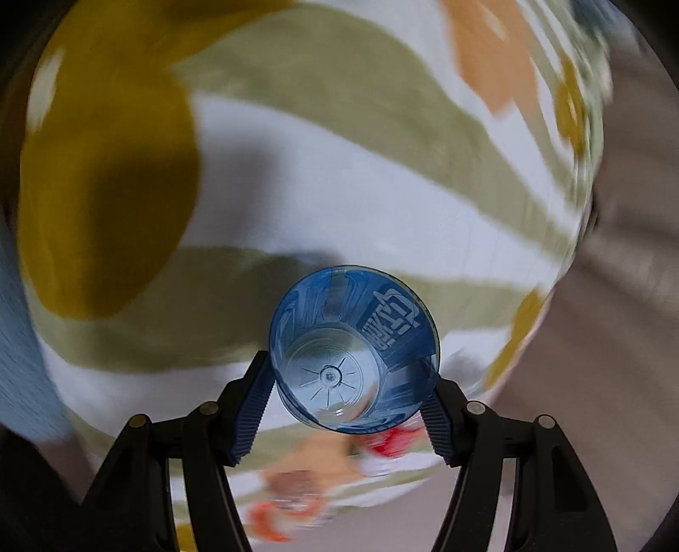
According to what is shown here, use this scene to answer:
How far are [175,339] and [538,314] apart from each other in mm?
688

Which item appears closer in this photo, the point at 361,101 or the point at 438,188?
the point at 361,101

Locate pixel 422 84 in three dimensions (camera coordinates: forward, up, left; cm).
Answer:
(12.0, 12.4, -5.1)

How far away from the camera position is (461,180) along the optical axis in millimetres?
175

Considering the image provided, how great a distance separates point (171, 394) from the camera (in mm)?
127

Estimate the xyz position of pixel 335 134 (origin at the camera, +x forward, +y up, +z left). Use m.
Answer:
(0.115, 0.075, 0.002)

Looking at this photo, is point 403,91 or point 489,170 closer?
point 403,91

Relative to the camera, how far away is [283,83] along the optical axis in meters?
0.090

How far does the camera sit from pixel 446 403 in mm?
80

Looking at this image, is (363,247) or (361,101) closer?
(361,101)

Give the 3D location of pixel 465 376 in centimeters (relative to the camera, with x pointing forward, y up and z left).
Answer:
(37.8, -14.9, -20.5)

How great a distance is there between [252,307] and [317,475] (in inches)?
10.31

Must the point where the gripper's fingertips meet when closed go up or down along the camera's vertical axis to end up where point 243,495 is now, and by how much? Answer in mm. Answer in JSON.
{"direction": "down", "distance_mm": 204}

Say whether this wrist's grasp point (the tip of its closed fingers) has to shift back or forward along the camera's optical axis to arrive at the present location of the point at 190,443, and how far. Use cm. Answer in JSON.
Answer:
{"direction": "back", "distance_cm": 7.5}

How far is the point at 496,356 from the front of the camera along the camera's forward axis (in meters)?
0.437

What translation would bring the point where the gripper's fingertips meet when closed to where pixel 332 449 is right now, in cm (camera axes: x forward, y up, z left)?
(12.3, -14.7, 1.0)

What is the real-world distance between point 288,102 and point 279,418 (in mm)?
207

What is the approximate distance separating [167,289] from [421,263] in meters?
0.168

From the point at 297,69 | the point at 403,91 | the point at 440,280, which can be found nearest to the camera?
the point at 297,69

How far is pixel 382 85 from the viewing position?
110 mm

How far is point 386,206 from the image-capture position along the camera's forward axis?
0.151 meters

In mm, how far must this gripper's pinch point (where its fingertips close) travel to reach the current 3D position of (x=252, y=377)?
50

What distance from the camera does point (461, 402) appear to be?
79mm

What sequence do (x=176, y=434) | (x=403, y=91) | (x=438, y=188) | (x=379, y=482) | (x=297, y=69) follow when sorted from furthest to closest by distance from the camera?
(x=379, y=482), (x=438, y=188), (x=403, y=91), (x=297, y=69), (x=176, y=434)

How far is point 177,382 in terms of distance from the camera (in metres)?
0.127

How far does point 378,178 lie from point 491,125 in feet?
0.442

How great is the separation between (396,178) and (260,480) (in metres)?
0.303
